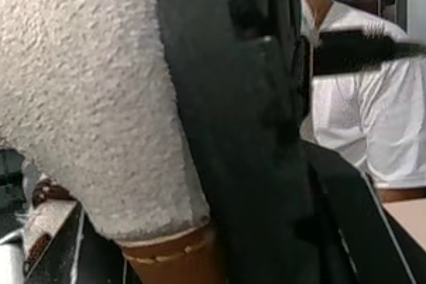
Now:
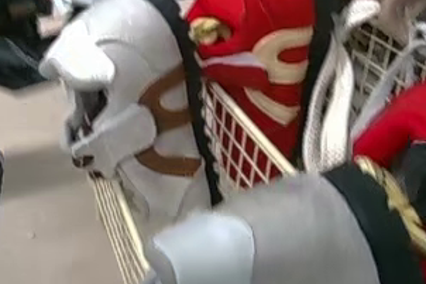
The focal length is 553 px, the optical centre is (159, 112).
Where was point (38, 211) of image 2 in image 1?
out of view
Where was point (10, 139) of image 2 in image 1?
out of view
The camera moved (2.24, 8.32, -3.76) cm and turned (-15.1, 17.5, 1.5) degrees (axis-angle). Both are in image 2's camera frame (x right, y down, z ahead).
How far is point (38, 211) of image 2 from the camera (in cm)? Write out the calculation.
Same point in image 1: out of view, so can't triangulate
Estimated depth ≈ 41.5 cm
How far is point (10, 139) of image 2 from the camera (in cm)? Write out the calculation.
Same point in image 1: out of view, so can't triangulate
Estimated depth ≈ 49.9 cm
